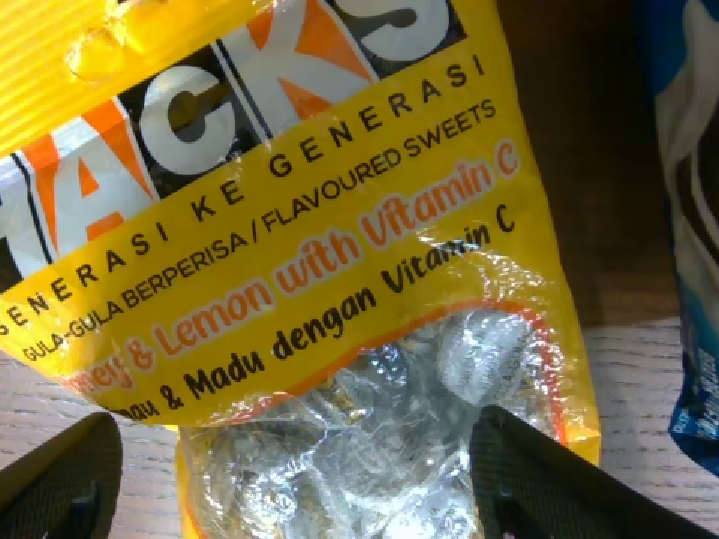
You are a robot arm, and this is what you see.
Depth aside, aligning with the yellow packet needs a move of 1.4 cm left and 5.1 cm up.
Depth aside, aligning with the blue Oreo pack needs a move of 7.6 cm right and 1.0 cm up.
